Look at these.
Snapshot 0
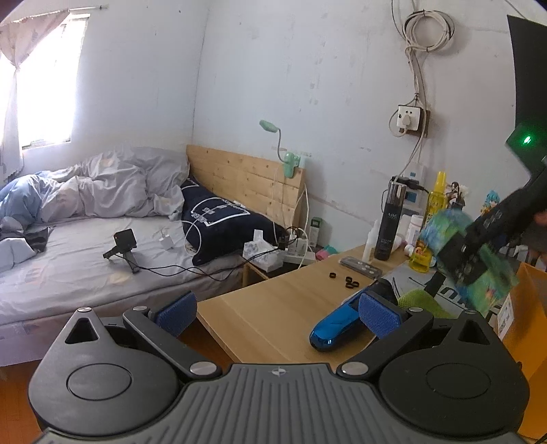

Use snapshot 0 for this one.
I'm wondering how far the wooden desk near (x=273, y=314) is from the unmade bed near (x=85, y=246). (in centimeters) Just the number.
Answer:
119.3
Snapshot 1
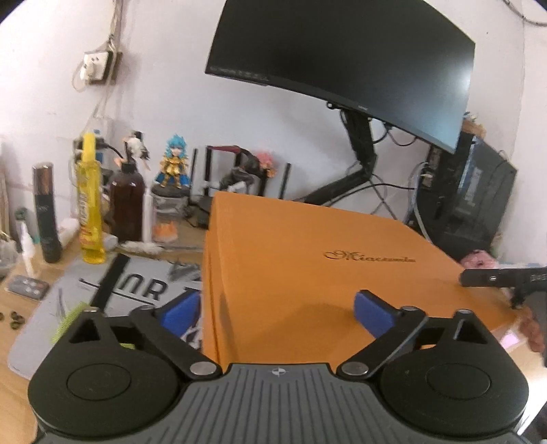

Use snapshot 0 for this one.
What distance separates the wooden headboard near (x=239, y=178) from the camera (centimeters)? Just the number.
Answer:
152.7
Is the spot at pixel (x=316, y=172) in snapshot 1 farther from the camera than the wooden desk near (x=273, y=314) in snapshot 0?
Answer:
yes
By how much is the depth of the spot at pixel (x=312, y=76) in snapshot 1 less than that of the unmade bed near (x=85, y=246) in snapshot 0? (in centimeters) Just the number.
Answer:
61.9
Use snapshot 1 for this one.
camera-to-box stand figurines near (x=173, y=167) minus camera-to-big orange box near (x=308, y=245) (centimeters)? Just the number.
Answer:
23.4
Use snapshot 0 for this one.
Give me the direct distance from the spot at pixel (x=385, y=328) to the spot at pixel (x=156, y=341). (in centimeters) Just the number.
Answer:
9.5
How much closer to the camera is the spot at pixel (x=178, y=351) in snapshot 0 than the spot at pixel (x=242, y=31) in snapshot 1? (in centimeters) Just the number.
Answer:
27.1
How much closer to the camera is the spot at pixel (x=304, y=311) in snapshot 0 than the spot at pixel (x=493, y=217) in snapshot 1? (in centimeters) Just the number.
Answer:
38.9
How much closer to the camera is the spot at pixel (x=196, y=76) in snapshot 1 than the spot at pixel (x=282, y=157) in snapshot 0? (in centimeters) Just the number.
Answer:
73.4
